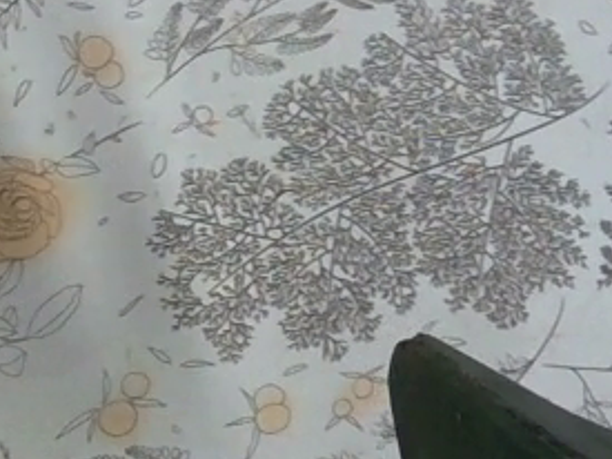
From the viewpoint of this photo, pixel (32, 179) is 268 millimetres away.
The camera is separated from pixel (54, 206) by 271 millimetres.
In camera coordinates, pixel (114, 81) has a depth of 277 millimetres.
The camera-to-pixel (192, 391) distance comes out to 285 millimetres.
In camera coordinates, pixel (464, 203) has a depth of 318 millimetres.
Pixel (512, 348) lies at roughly 324 millimetres from the camera.
